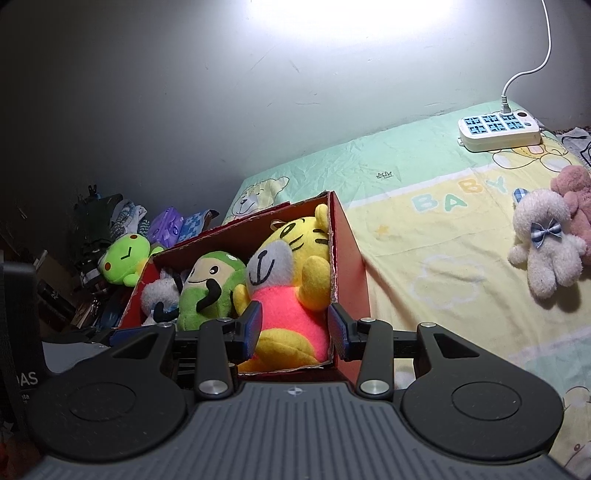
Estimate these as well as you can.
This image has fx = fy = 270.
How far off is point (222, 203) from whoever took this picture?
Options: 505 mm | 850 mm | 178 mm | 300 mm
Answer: 850 mm
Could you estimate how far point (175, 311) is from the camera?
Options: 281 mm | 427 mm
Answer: 281 mm
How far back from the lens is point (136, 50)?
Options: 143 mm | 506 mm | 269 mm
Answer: 506 mm
